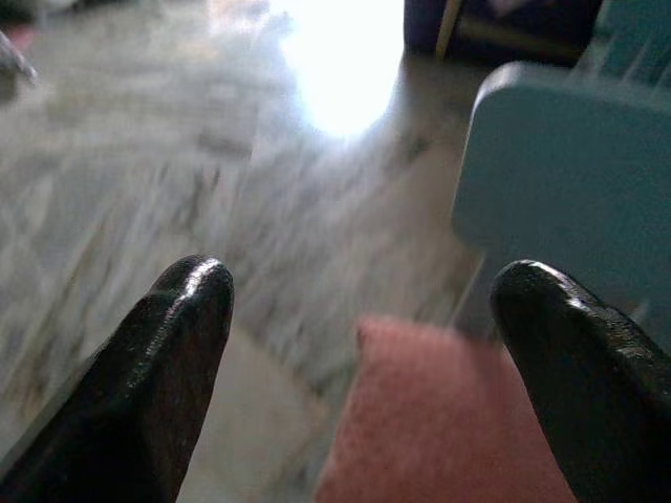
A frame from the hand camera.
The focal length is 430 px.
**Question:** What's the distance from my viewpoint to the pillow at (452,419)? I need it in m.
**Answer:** 0.452

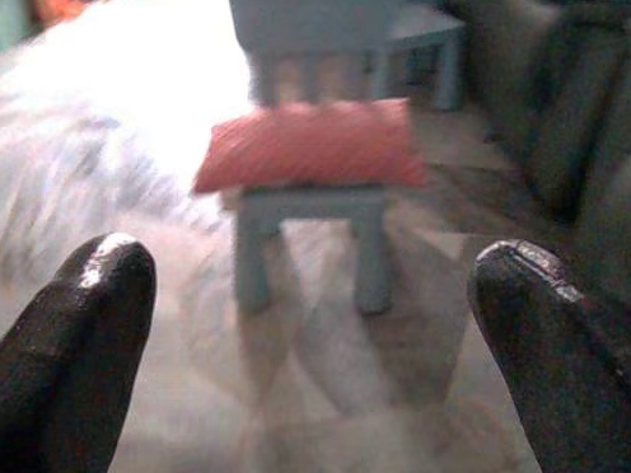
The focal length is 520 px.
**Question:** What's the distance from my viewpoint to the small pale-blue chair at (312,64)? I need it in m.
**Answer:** 1.106

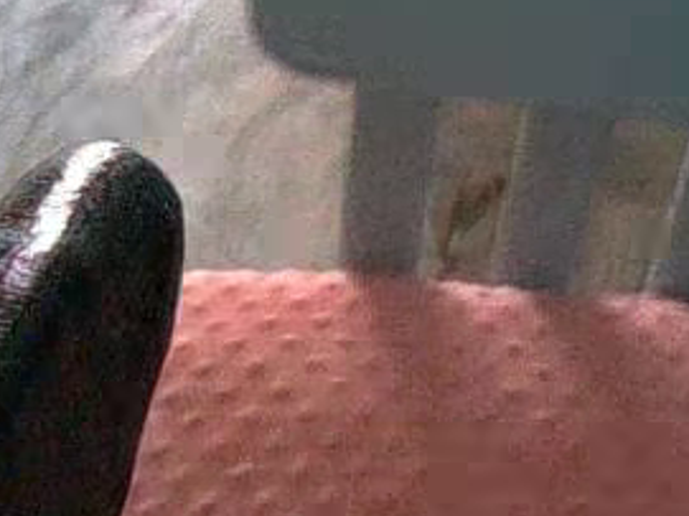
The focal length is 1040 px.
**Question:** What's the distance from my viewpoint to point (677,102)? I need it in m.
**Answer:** 0.506

